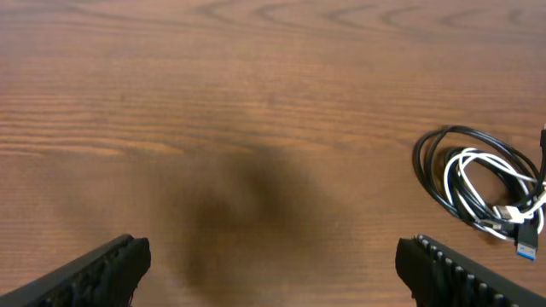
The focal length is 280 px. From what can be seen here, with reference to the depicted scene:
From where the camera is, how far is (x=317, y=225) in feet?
0.858

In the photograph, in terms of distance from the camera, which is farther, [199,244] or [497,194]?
[497,194]

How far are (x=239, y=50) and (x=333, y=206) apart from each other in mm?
242

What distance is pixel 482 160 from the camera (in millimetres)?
301

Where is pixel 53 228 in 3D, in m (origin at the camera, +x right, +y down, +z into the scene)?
(-0.193, 0.065, 0.238)

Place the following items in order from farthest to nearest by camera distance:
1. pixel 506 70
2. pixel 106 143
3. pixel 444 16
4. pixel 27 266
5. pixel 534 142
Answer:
pixel 444 16 → pixel 506 70 → pixel 534 142 → pixel 106 143 → pixel 27 266

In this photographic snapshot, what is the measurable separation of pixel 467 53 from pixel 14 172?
0.591 m

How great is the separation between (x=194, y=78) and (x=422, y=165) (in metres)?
0.287

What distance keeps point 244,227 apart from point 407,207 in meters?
0.164

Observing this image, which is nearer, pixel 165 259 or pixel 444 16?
pixel 165 259

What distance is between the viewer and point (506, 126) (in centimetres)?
34.9

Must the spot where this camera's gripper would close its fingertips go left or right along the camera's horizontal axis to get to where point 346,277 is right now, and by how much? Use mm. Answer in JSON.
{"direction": "right", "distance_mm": 63}

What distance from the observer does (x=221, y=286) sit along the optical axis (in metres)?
0.228

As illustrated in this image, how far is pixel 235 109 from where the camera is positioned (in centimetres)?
32.3

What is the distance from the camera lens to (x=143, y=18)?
39.3 centimetres

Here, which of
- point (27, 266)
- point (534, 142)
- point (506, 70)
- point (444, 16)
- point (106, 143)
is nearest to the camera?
point (27, 266)

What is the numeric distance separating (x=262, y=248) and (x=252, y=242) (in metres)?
0.011

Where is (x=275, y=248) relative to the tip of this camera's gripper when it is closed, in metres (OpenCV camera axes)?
(0.001, 0.051, 0.152)

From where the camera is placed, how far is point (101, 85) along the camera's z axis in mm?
323

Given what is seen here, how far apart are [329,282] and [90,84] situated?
1.109 feet

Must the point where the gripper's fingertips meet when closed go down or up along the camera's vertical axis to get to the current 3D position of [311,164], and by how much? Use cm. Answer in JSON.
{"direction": "up", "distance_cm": 2.3}

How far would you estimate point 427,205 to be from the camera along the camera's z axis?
0.929 ft

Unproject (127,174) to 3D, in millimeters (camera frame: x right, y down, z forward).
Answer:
(-145, 20, 270)

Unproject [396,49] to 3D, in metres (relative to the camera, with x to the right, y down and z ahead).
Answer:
(0.179, -0.154, 0.408)

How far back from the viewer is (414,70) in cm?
38.8

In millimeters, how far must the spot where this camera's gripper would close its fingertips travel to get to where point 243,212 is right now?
170
